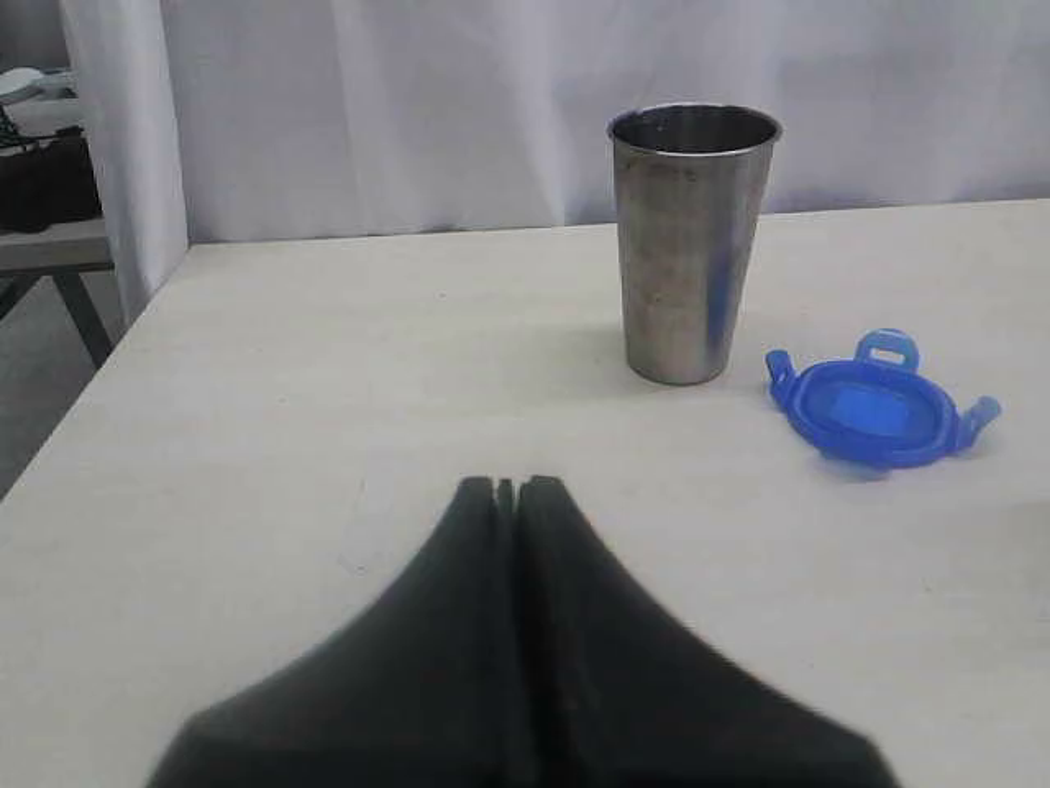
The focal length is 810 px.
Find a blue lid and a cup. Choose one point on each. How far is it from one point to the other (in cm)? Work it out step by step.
Blue lid: at (876, 406), depth ≈ 43.6 cm
Cup: at (691, 242), depth ≈ 41.9 cm
Offset across the image ≈ 13.4 cm
Depth offset = 43.6 − 41.9 = 1.7 cm
Total distance = √(offset across the image² + depth offset²) = √(13.4² + 1.7²) = 13.5 cm
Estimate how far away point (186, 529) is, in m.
0.394
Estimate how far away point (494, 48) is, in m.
0.602
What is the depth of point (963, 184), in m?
0.679
